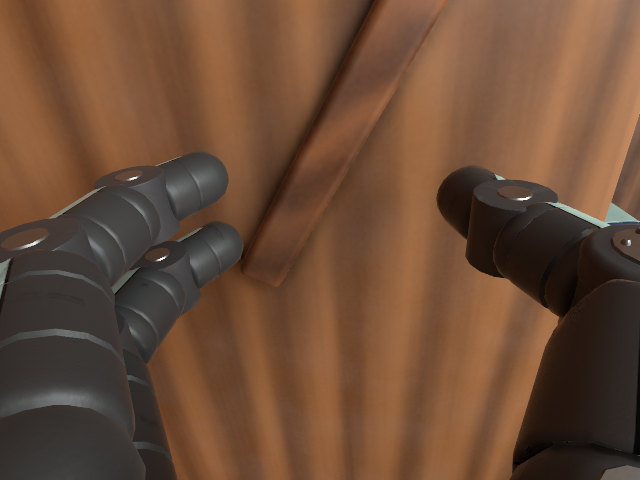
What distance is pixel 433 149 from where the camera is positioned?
0.181 metres

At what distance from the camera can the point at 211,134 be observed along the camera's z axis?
0.180 metres

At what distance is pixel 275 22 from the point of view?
15.6 cm

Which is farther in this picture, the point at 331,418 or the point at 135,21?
the point at 331,418

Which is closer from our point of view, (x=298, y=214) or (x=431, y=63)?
(x=431, y=63)

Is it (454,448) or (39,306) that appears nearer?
(39,306)

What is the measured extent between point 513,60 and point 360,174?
80 millimetres

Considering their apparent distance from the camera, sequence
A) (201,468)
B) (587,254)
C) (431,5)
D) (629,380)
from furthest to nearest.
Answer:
(201,468), (431,5), (587,254), (629,380)

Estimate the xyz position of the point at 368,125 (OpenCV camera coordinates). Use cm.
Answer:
(2.1, -5.0, 16.7)

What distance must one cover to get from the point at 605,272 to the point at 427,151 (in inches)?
4.39

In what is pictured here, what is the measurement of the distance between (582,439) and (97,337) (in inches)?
2.96

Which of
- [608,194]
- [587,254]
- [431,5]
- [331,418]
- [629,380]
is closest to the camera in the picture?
[629,380]

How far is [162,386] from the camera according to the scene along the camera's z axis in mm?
273

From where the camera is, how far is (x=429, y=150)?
0.594ft

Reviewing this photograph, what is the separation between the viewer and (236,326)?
242mm

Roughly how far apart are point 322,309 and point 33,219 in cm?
16.7

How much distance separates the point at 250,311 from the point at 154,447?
155 millimetres

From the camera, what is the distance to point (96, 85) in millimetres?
171

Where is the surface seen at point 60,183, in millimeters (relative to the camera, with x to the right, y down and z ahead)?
(-133, -29, 195)

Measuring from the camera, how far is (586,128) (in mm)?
174

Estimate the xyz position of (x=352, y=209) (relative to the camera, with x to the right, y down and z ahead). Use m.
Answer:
(0.017, -0.016, 0.198)

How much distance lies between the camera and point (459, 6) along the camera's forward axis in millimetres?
151
